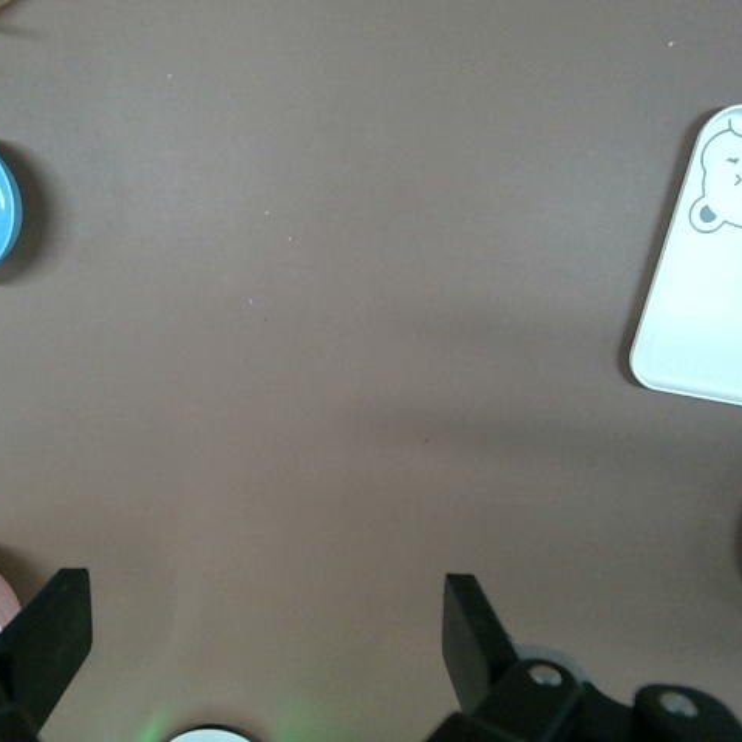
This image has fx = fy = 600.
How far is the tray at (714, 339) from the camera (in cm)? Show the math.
True size ≈ 26.9 cm
Edges: (713, 116), (713, 399)
Size in pixels = 399 - 116 = 283 px
Distance from the camera = focal length * true size / size in pixels = 600 * 26.9 / 283 = 57.0 cm
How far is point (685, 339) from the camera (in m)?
0.586
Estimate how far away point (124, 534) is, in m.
0.645
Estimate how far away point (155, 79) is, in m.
0.544
